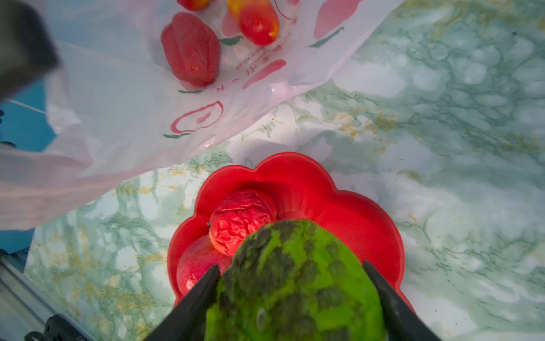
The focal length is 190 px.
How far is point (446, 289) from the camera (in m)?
0.18
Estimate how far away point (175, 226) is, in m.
0.28
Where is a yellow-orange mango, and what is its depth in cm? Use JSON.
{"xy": [254, 20], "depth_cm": 23.1}
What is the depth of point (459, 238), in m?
0.18
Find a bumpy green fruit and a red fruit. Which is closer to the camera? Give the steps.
Bumpy green fruit: at (294, 280), depth ≈ 6.4 cm
Red fruit: at (191, 48), depth ≈ 24.6 cm
Depths: 6.4 < 24.6
Answer: bumpy green fruit
